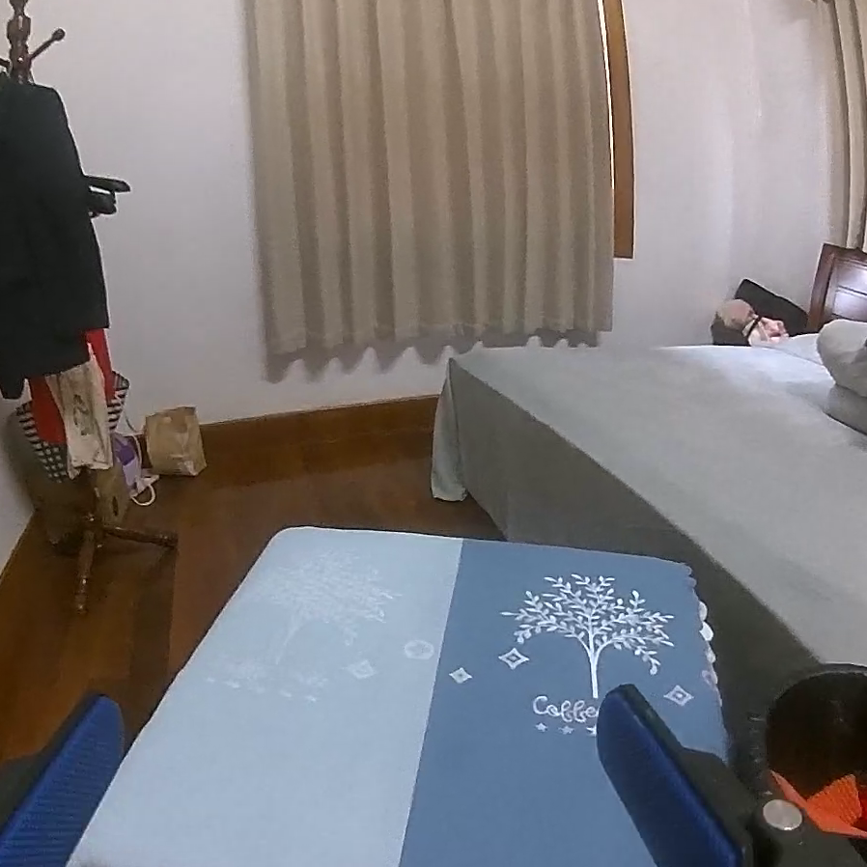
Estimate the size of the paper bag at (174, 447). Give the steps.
Physical span ~ 27.9 cm
Endpoints: (169, 408), (178, 476)
Span in pixels = sqrt((178 - 169)**2 + (476 - 408)**2) = 69 px
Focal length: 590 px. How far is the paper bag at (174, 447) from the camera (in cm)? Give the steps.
Depth = focal length * physical span / span in pixels = 590 * 27.9 / 69 = 238.6 cm
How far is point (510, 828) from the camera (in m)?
0.439
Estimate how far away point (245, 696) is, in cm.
59.5
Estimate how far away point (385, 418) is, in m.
2.558
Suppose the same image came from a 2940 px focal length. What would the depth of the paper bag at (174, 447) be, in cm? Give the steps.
Depth = focal length * physical span / span in pixels = 2940 * 27.9 / 69 = 1188.8 cm
